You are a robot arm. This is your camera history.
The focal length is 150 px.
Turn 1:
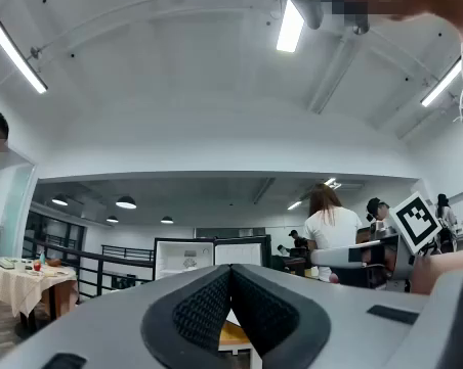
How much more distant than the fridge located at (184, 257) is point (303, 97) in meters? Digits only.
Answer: 1.50
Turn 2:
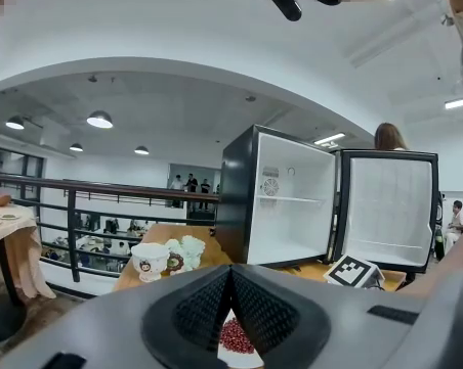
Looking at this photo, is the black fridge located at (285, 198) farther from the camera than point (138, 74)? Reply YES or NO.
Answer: NO
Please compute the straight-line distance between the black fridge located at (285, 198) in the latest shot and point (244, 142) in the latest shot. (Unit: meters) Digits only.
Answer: 0.25
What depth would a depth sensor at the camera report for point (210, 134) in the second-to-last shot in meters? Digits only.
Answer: 2.35
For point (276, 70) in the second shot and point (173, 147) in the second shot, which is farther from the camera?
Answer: point (173, 147) in the second shot
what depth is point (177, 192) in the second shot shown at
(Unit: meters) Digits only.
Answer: 1.18
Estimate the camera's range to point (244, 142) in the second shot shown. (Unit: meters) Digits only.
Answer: 0.51
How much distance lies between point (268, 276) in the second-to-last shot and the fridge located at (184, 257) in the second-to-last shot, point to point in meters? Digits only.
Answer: 1.19
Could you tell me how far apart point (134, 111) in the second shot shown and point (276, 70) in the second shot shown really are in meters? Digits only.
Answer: 3.57
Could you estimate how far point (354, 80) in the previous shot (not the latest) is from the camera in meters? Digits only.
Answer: 1.95
